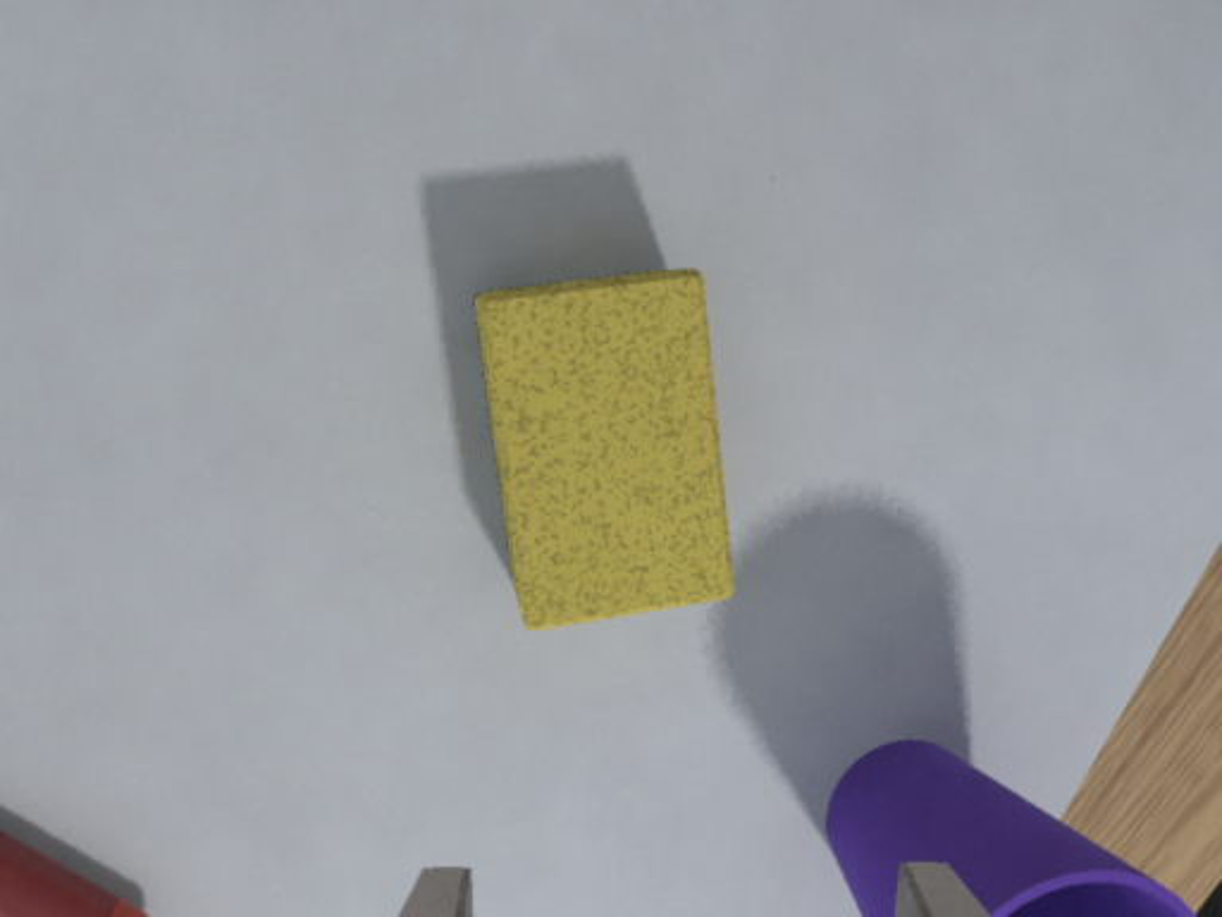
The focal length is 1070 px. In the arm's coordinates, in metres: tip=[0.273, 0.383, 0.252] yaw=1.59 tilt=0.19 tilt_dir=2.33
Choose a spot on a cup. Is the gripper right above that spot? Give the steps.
Cup: pixel (979, 841)
Going straight down, the gripper lands at: (530, 520)
Offset right in the picture ≈ 0.112 m
Offset up in the picture ≈ -0.080 m
Picture right, in the arm's axes = (cos(yaw), sin(yaw)) = (cos(1.59), sin(1.59)) = (-0.019, 1.000)
Picture up, in the arm's axes = (-sin(yaw), cos(yaw)) = (-1.000, -0.019)
Move = offset right × picture right + offset up × picture up = 0.112 × (-0.019, 1.000) + (-0.080) × (-1.000, -0.019) = (0.078, 0.114) m
New position = tip + move = (0.273, 0.383) + (0.078, 0.114) = (0.351, 0.497) m
Distance to move = √(0.078² + 0.114²) = 0.138 m
Lined up (within 0.02 m)? 0.138 ≥ 0.02, so no
